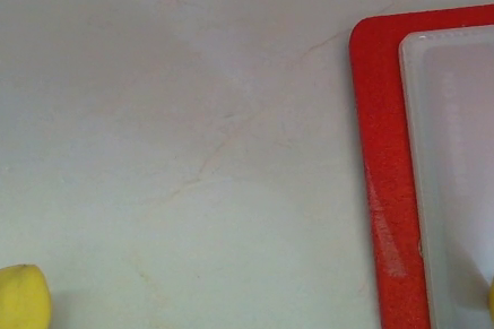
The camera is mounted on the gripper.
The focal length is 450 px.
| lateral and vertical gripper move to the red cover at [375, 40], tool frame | 0.026 m right, 0.043 m up. |
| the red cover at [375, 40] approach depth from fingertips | 0.036 m. |
